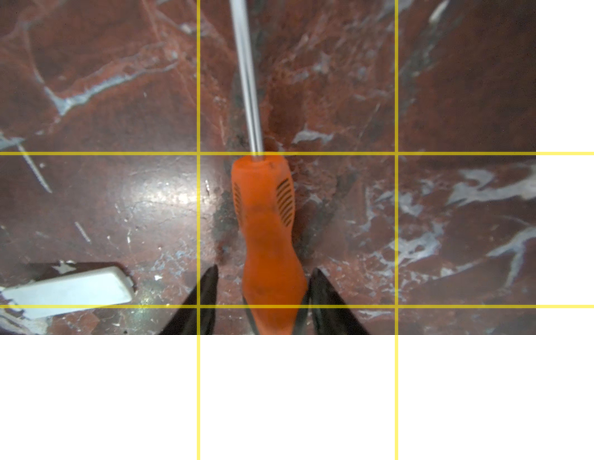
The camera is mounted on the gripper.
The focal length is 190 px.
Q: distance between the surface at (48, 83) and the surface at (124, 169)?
0.035 metres
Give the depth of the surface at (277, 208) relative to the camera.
0.063 metres
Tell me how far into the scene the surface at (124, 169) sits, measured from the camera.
0.079 metres
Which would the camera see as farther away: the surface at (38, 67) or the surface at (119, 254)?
the surface at (119, 254)
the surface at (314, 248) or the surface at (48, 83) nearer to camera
the surface at (48, 83)
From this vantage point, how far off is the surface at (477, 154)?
0.074 metres
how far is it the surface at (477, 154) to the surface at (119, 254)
0.169 metres
